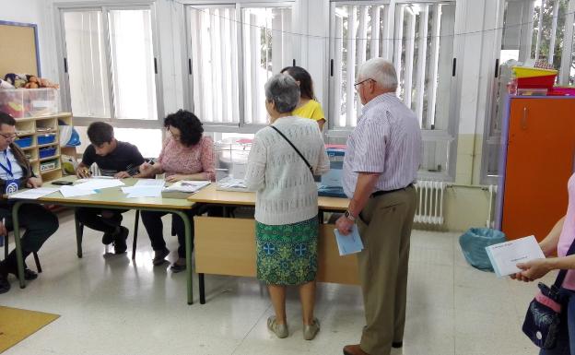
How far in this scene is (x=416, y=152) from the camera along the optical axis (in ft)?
7.11

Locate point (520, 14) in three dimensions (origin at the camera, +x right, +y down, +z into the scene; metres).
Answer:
(1.91, -1.34, 4.04)

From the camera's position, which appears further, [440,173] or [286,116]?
[440,173]

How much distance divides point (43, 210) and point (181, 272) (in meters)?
1.04

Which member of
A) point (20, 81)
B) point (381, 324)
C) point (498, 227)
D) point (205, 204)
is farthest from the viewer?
point (20, 81)

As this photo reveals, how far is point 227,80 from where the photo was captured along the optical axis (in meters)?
4.88

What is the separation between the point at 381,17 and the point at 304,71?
1.69 m

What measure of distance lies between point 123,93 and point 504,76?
3732 millimetres

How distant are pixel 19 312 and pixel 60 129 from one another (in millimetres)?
2441

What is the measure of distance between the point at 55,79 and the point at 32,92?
78cm

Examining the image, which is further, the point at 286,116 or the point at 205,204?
the point at 205,204

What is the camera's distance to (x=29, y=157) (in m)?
4.56

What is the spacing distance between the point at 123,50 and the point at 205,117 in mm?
1126

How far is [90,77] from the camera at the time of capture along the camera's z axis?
5.29 metres

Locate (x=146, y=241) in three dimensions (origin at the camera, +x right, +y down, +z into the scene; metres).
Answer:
(-1.20, 0.54, 4.21)

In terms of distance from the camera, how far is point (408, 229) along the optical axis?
228 cm

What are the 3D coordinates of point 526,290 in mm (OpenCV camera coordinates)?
(1561, 740, 3217)

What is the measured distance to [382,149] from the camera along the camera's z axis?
207 centimetres

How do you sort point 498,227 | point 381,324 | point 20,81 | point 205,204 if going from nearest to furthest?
point 381,324, point 205,204, point 498,227, point 20,81

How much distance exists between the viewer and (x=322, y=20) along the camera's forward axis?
4.44 meters

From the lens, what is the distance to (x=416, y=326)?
2.77 meters

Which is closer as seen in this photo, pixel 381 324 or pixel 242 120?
pixel 381 324

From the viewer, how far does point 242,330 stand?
2744 millimetres
